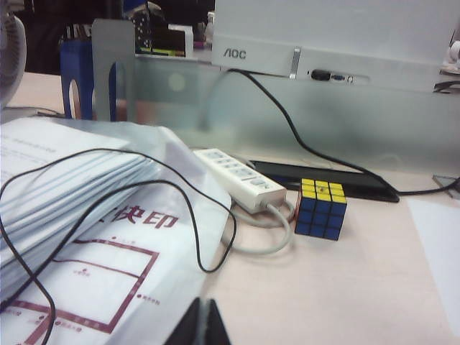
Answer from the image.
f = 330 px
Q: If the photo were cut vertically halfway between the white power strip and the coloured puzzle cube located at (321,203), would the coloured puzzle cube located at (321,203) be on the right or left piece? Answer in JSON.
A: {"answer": "right"}
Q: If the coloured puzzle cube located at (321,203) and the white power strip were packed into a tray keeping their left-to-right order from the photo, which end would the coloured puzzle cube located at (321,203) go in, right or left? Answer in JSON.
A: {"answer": "right"}
